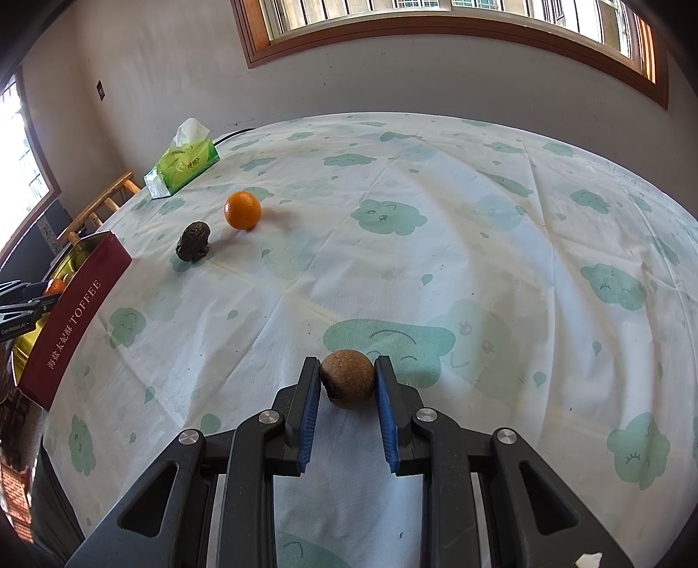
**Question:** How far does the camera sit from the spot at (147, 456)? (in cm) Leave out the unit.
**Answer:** 11

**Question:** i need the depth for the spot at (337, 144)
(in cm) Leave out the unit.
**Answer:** 35

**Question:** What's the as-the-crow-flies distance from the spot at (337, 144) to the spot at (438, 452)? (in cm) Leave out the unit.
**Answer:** 40

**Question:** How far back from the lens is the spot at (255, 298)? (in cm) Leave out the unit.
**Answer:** 17

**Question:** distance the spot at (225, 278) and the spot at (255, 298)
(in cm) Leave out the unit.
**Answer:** 4

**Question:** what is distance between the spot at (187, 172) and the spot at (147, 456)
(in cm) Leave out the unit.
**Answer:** 45

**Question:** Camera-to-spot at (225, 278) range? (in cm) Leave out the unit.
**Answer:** 19

